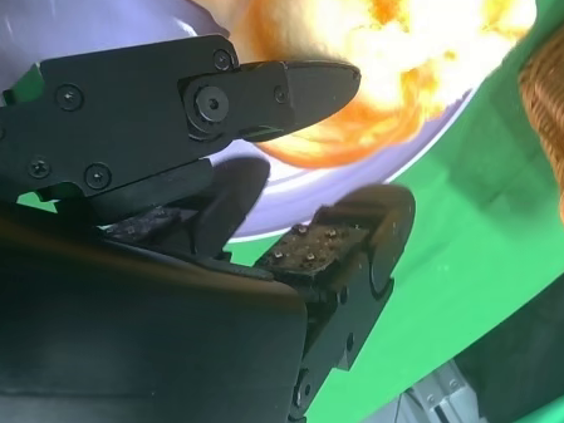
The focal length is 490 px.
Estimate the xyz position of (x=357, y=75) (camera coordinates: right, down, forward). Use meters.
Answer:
(0.020, -0.035, 0.124)

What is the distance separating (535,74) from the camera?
22.6 cm

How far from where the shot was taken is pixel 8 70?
149 mm

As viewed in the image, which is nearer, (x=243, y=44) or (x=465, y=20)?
(x=465, y=20)

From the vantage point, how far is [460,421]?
2.467ft

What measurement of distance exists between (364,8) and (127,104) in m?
0.058

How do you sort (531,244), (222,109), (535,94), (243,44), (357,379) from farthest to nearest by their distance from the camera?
1. (357,379)
2. (531,244)
3. (535,94)
4. (243,44)
5. (222,109)

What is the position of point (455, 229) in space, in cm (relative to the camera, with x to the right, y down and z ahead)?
(11.5, 1.2, 31.7)

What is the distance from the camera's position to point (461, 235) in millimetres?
324

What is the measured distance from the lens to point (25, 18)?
14.5 centimetres

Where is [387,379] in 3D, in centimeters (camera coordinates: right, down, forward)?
(9.9, 15.6, 45.7)

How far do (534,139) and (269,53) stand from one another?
8.39 inches

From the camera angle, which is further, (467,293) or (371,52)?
(467,293)

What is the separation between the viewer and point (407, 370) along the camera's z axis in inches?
18.02

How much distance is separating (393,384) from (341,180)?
12.29 inches

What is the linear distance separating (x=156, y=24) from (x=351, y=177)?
0.109m

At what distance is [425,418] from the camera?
802mm

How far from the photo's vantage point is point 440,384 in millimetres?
791

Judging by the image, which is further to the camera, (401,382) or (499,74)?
(401,382)

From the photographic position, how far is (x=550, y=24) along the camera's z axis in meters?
0.221

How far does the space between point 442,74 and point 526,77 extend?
135 millimetres

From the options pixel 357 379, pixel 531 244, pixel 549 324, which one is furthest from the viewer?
pixel 549 324

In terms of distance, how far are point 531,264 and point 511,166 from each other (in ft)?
0.458
